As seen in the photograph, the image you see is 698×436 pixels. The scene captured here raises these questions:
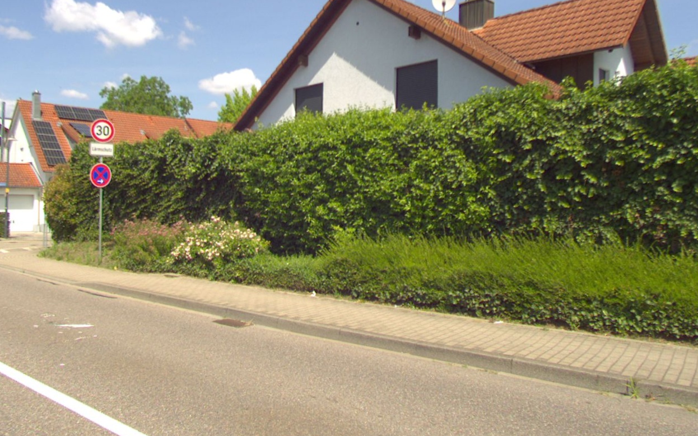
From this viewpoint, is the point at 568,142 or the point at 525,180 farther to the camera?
the point at 525,180

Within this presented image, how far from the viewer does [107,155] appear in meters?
13.7

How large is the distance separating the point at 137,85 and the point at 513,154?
250ft

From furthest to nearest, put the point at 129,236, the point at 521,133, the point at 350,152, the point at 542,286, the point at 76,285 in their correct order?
the point at 129,236 → the point at 76,285 → the point at 350,152 → the point at 521,133 → the point at 542,286

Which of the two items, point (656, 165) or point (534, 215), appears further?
point (534, 215)

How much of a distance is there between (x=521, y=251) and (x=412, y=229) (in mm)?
1962

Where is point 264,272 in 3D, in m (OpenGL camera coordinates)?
(-1.47, -0.92, -9.60)

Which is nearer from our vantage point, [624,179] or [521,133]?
[624,179]

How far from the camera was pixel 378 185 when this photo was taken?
9.43m

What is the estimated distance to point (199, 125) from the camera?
43705 mm

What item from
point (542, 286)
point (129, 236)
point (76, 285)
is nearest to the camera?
point (542, 286)

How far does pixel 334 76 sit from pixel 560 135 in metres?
10.4

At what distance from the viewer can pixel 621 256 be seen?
7.56m

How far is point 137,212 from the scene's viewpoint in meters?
14.9

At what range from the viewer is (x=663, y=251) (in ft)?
24.6

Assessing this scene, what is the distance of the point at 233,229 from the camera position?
11.2m

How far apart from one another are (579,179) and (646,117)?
1114mm

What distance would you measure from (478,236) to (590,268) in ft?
6.14

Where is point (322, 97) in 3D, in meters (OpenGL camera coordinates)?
(-0.87, 3.80, -17.87)

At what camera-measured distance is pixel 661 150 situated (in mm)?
7329

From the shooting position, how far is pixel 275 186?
10.8 meters

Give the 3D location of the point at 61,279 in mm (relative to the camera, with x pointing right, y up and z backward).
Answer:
(-6157, -1296, -11507)

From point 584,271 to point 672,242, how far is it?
3.94 ft
